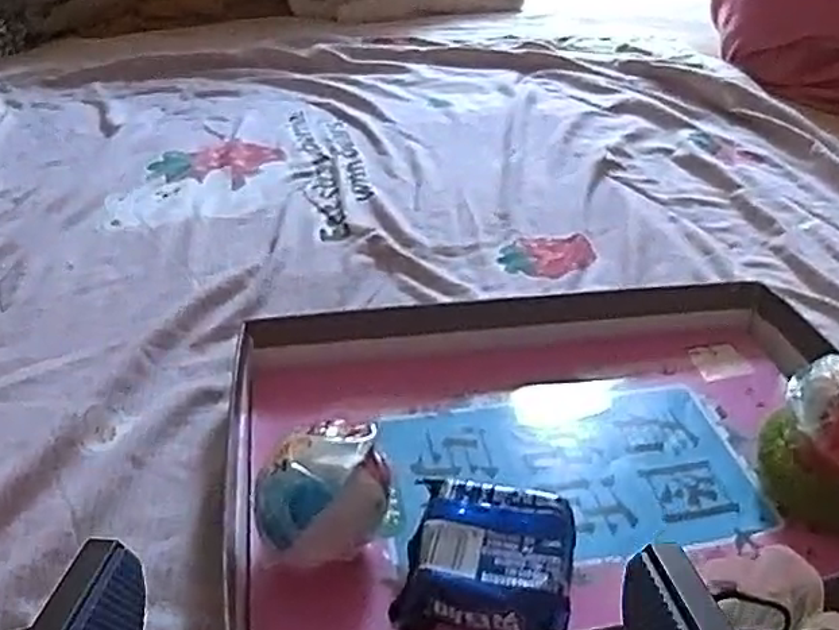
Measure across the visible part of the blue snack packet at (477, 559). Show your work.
Actual size ≈ 6.0 cm
Edge pixels: (407, 555), (574, 566)
Apparent size = sqrt((574 - 407)^2 + (566 - 555)^2) = 167 px
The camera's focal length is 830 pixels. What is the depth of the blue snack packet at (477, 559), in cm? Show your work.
Depth = focal length * actual size / apparent size = 830 * 6.0 / 167 = 29.8 cm
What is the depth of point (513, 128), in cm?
72.9
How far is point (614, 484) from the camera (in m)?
0.355
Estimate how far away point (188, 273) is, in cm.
52.2
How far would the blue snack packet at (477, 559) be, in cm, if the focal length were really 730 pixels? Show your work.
Depth = focal length * actual size / apparent size = 730 * 6.0 / 167 = 26.2 cm
